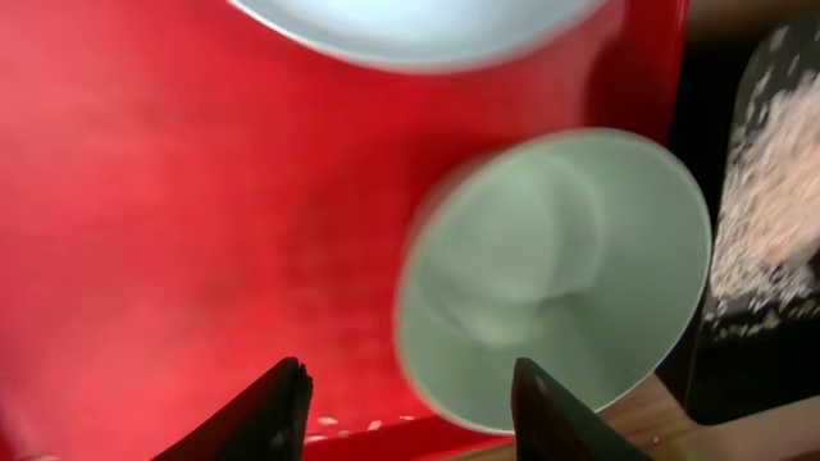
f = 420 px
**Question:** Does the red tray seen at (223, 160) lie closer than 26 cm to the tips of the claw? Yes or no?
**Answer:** yes

